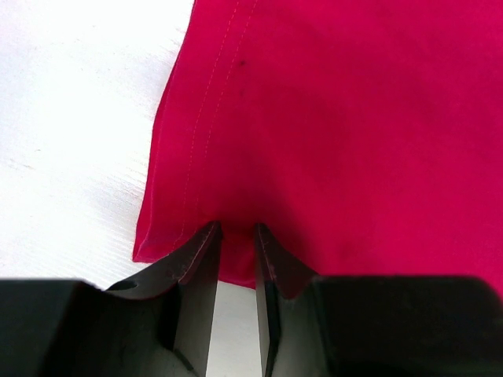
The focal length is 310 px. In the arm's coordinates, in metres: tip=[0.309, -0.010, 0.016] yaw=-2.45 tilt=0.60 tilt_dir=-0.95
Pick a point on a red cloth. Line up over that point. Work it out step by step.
Red cloth: at (338, 123)
Going straight down, the gripper lands at: (236, 225)
Offset right in the picture ≈ 0.046 m
Offset up in the picture ≈ 0.049 m
Picture right, in the arm's axes = (cos(yaw), sin(yaw)) = (cos(-2.45), sin(-2.45)) = (-0.770, -0.638)
Picture up, in the arm's axes = (-sin(yaw), cos(yaw)) = (0.638, -0.770)
Move = offset right × picture right + offset up × picture up = 0.046 × (-0.770, -0.638) + 0.049 × (0.638, -0.770) = (-0.004, -0.067) m
Target = tip + move = (0.309, -0.010) + (-0.004, -0.067) = (0.305, -0.077) m
Length of the move = √((-0.004)² + (-0.067)²) = 0.067 m
Already lined up (within 0.02 m)? 0.067 ≥ 0.02, so no
